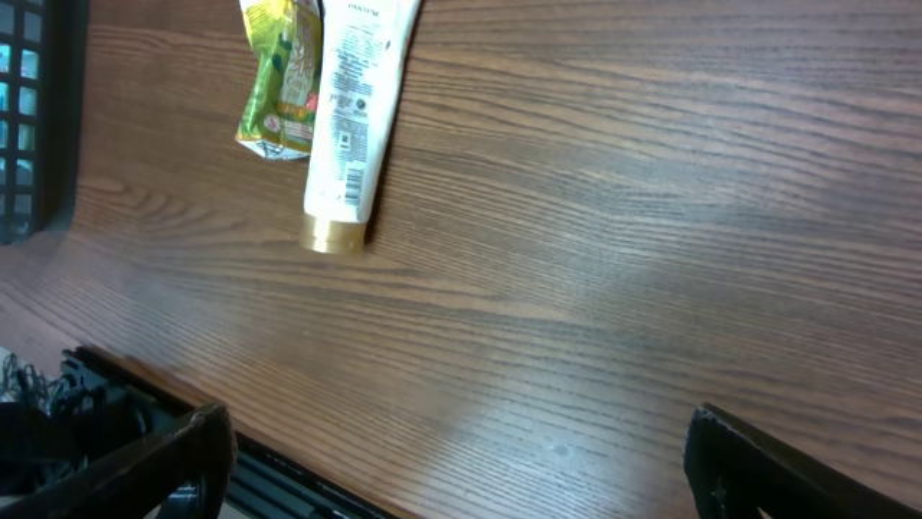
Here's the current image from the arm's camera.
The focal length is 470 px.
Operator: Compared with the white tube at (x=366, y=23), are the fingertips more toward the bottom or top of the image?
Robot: bottom
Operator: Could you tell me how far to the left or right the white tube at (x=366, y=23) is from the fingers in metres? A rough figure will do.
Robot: left by 0.06 meters
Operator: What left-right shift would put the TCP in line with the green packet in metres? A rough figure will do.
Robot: left by 0.13 meters
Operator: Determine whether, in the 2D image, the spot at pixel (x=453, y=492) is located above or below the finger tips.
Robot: below
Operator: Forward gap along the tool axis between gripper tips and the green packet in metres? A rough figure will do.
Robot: 0.30 meters
